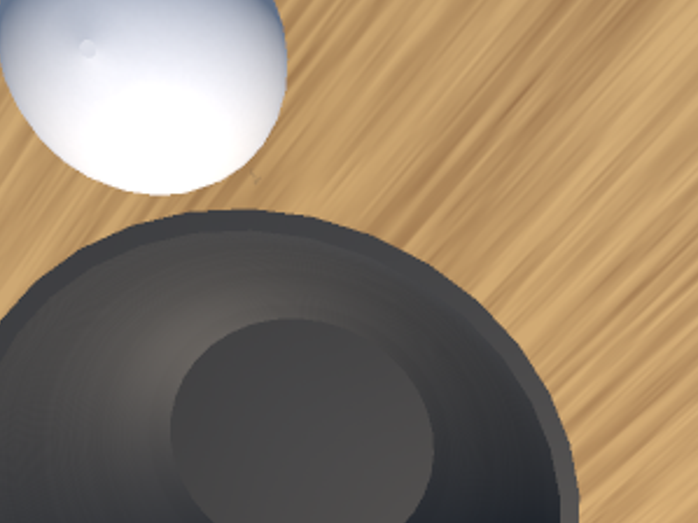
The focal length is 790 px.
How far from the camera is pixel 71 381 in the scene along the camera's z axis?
0.454ft

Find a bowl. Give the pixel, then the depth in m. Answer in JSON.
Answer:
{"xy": [269, 484], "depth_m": 0.154}

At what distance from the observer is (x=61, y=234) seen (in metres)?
0.153

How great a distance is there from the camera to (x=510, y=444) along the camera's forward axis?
0.129 metres

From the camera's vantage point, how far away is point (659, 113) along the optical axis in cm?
13.3

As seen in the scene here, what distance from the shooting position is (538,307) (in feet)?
0.468

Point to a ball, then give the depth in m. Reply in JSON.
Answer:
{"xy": [141, 45], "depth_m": 0.104}

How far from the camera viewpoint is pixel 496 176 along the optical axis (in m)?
0.139
